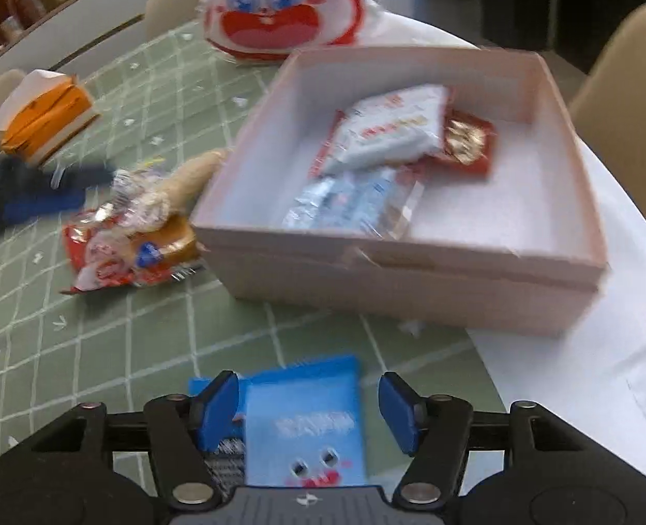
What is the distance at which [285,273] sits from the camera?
0.193 m

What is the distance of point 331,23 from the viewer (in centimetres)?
35.8

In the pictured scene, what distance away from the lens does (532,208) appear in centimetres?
22.9

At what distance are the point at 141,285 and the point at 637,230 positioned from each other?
1.158 feet

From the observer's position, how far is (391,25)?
40.1cm

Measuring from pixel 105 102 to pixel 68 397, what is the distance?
490mm

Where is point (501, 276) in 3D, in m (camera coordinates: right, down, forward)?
(0.076, 0.005, 0.152)

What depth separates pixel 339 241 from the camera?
0.162 m

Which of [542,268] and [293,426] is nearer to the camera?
[542,268]

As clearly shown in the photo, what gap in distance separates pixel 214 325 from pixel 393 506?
0.191 metres

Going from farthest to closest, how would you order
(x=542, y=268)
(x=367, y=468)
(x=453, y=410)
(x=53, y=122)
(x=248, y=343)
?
(x=53, y=122) → (x=248, y=343) → (x=367, y=468) → (x=542, y=268) → (x=453, y=410)

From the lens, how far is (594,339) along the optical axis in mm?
171

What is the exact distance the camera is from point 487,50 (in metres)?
0.241

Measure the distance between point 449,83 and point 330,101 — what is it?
0.334ft

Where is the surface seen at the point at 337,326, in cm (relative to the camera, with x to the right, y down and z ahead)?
(0.8, 3.5, 20.9)

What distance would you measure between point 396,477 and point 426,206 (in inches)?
6.55

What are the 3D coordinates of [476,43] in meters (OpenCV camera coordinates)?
(0.900, -1.289, 1.865)

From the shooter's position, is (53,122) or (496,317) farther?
(53,122)

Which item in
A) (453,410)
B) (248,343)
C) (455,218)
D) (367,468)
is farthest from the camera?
(455,218)

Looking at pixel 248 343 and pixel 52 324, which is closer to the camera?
pixel 248 343

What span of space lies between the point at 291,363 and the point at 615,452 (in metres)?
0.184

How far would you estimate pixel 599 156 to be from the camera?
1.613 ft

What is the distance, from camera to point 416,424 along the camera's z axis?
88 millimetres
